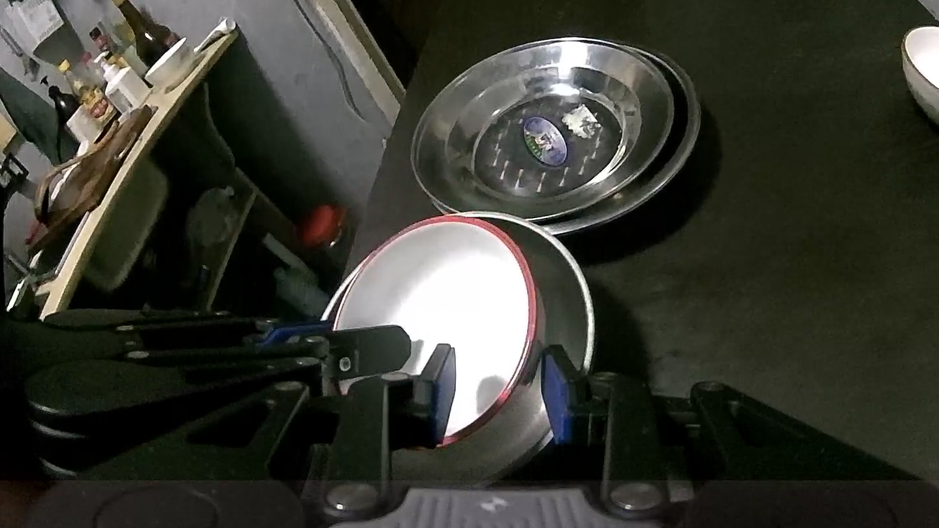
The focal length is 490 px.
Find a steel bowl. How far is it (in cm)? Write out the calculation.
Location: (548, 126)
Edge pixels: (412, 164), (672, 97)
Size in the image = √((672 − 412)² + (164 − 97)²) = 268 px
Actual size ≈ 15.8 cm
Distance = focal length × actual size ÷ size in the image = 490 × 15.8 ÷ 268 = 28.9 cm
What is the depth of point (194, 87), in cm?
81.3
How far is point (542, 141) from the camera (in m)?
0.30
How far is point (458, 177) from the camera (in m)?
0.29
